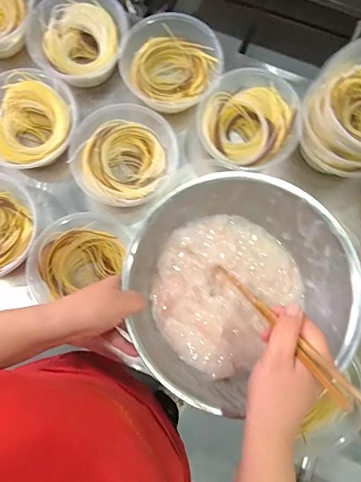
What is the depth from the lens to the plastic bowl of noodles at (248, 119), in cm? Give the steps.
Edge pixels: (195, 119), (301, 119)
Real size across the view ≈ 17.8 cm
Size in pixels = 301 - 195 = 106 px
Focal length ≈ 380 px
Distance from the camera = focal length * real size / size in pixels = 380 * 17.8 / 106 = 63.8 cm
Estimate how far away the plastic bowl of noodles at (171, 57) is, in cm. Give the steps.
Edge pixels: (118, 65), (223, 65)
Real size across the view ≈ 18.4 cm
Size in pixels = 223 - 118 = 105 px
Distance from the camera = focal length * real size / size in pixels = 380 * 18.4 / 105 = 66.6 cm
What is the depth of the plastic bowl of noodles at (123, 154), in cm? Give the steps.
Edge pixels: (68, 154), (179, 154)
Real size across the view ≈ 18.5 cm
Size in pixels = 179 - 68 = 111 px
Distance from the camera = focal length * real size / size in pixels = 380 * 18.5 / 111 = 63.3 cm
